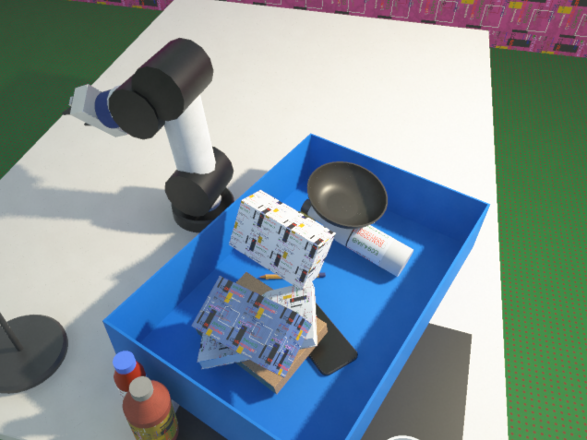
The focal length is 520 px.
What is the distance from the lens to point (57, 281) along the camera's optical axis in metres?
0.990

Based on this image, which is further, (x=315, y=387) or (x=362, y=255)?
(x=362, y=255)

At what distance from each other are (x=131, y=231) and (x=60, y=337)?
28.2cm

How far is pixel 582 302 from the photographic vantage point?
2.018 meters

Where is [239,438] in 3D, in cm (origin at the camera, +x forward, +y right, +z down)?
(74.9, -7.8, 31.7)

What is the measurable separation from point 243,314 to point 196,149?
1.157ft

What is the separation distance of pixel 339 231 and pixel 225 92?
26.36 inches

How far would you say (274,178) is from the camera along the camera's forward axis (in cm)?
108.4

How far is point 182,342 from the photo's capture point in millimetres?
899

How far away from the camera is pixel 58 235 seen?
3.533 ft

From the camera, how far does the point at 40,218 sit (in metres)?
1.112

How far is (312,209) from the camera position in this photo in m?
1.049

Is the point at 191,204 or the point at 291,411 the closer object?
the point at 291,411

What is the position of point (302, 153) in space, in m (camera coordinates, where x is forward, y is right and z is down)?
(1.150, 0.019, -0.145)

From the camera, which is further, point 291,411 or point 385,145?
point 385,145

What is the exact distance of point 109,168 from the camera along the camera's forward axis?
1238 millimetres
